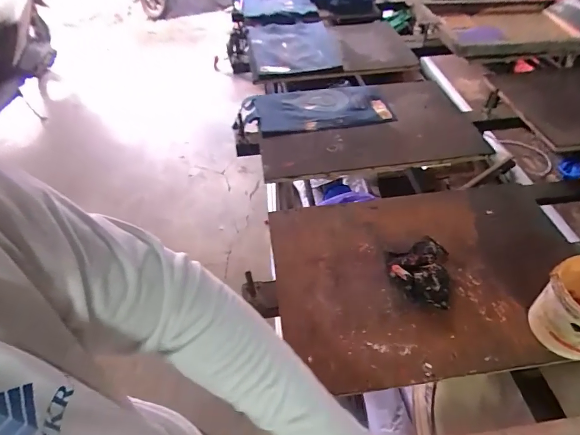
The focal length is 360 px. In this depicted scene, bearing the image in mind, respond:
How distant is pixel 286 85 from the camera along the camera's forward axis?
1300 mm

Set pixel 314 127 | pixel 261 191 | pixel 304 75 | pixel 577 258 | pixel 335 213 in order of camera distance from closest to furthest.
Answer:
pixel 577 258 < pixel 335 213 < pixel 314 127 < pixel 304 75 < pixel 261 191

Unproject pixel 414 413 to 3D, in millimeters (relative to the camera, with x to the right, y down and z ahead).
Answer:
(363, 570, 1043)

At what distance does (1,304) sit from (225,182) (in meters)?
2.158

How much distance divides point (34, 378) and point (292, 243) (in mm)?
560

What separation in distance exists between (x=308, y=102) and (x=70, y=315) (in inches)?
40.55

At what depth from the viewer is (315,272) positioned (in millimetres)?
703

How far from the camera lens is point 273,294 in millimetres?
674

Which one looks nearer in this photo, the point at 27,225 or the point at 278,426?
the point at 27,225

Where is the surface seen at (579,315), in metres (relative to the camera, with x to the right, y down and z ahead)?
(0.413, 0.140, 0.506)

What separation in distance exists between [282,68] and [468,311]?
3.375 ft

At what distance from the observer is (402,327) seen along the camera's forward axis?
62.0 cm

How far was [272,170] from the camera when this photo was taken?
0.892 metres

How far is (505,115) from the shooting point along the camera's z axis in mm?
1142

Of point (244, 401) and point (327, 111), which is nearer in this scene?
point (244, 401)

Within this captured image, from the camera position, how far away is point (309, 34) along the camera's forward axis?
1.532 m

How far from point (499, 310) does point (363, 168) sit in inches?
18.01

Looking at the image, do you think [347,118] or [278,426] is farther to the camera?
[347,118]

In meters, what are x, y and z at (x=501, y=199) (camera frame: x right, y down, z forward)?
(0.479, -0.042, 0.807)

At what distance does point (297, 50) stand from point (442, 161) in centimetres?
86.5

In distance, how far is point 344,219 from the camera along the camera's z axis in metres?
0.780

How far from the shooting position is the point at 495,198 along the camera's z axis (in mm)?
809

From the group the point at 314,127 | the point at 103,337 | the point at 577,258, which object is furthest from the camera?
the point at 314,127
